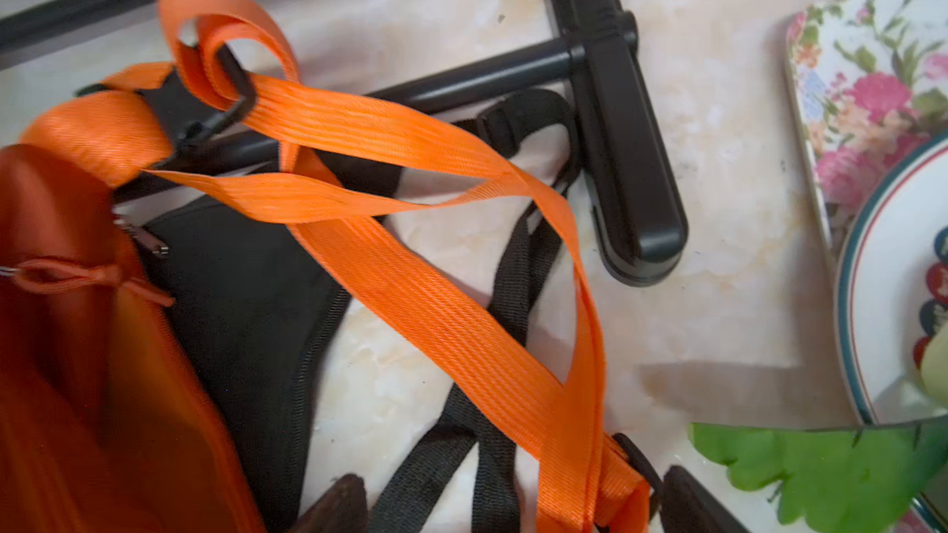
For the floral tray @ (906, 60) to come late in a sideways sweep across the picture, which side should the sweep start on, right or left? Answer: left
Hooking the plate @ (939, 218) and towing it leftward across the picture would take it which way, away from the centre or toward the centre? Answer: toward the centre
